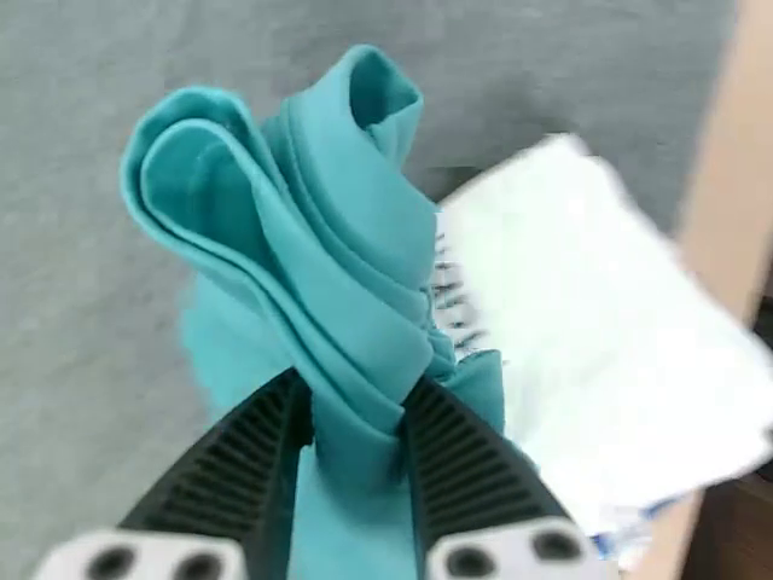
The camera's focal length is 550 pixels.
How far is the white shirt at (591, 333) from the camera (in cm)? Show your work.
Real span: about 17.7 cm
Edge pixels: (470, 182), (712, 484)
Apparent span = sqrt((712 - 470)^2 + (484 - 182)^2) = 387 px
Distance from the camera = focal length * real span / apparent span = 550 * 17.7 / 387 = 25.2 cm
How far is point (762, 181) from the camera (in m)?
0.26
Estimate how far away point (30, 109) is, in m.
0.32
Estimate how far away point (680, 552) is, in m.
0.27
